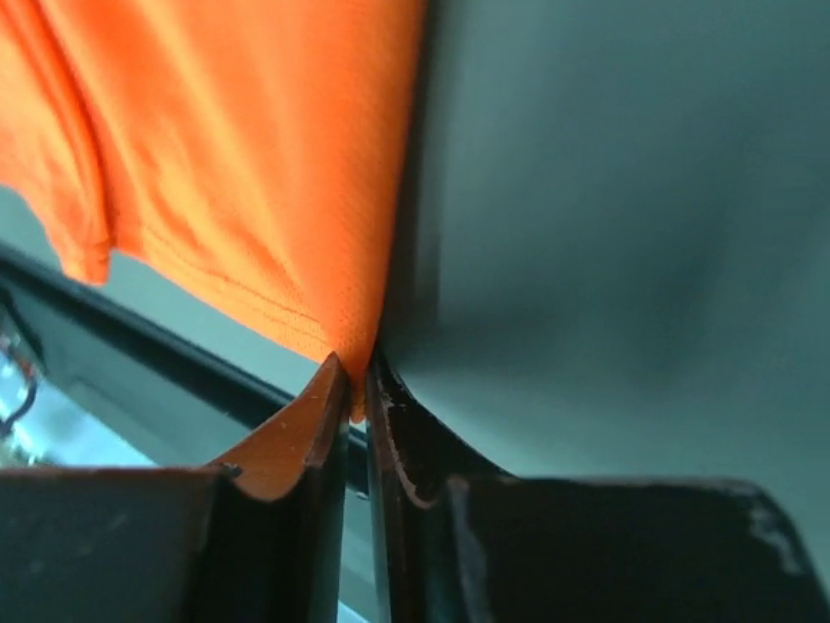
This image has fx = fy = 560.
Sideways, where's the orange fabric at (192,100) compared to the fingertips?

left: 39 mm

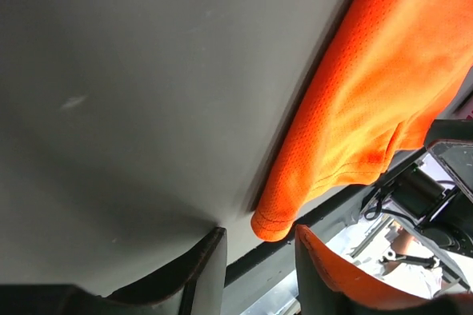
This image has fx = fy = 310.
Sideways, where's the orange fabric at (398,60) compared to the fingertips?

right: 58 mm

